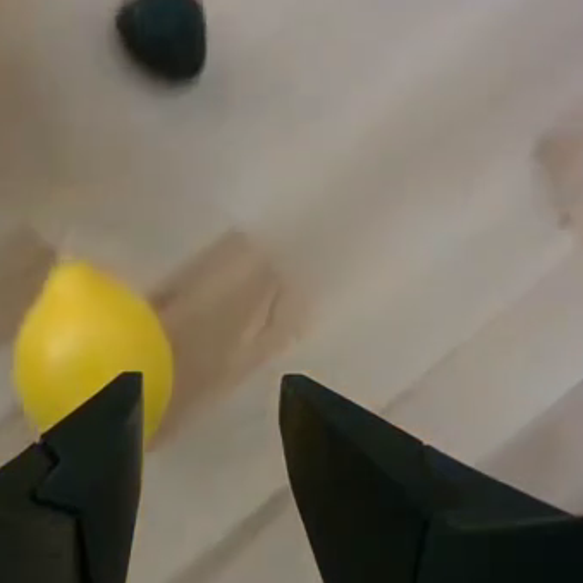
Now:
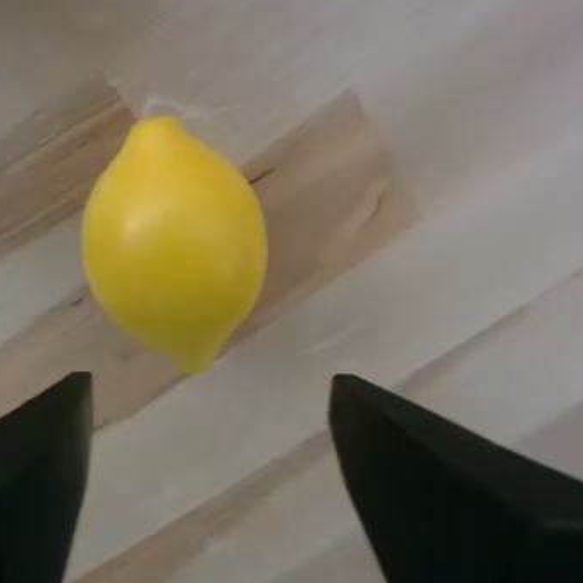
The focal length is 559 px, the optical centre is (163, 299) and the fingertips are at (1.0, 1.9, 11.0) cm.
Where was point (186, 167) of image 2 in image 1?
[92, 304]
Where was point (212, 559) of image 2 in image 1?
out of view
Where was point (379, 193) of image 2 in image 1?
[269, 304]
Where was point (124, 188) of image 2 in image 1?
[42, 321]
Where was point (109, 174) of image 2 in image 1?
[32, 314]
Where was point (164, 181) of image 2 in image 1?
[73, 316]
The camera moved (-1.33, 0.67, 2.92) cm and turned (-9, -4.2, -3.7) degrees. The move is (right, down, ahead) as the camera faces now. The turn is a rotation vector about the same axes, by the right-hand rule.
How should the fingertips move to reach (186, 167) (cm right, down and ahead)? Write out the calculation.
Match in image 1: (92, 304)
Lens distortion: small
Without the rotation = (92, 304) rotated by (9, 4.2, 3.7) degrees = (135, 213)
Shift in x = 135 - 186 = -51 px
Pixels from centre = 135 - 163 = -28 px
Depth = (focal length × move right - pixels from centre × move ahead) / shift = (559 × (-1.33) - (-28) × 2.92) / (-51) = (-743.47 - (-81.76)) / (-51) = -661.71 / (-51) = 13.0 cm
Right of the camera = (x - centre x) × depth / focal length = (186 - 163) × 13.0 / 559 = 0.5 cm
Down from the camera = (y - centre y) × depth / focal length = (167 - 299) × 13.0 / 559 = -3.1 cm
From the fingertips = (right, down, depth) - fingertips = (0.5, -3.1, 13.0) - (1.0, 1.9, 11.0) = (-0.5, -5.0, 2.0) cm
Between the fingers? no
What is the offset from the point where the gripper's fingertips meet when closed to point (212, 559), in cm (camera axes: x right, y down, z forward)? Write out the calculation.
Match in image 1: out of view, so can't triangulate
Depth by eye ≈ 25.4 cm
Right of the camera = (x - centre x) × depth / focal length = (212 - 163) × 25.4 / 559 = 2.2 cm
Down from the camera = (y - centre y) × depth / focal length = (559 - 299) × 25.4 / 559 = 11.8 cm
From the fingertips = (right, down, depth) - fingertips = (2.2, 11.8, 25.4) - (1.0, 1.9, 11.0) = (1.2, 9.9, 14.4) cm
Between the fingers? no
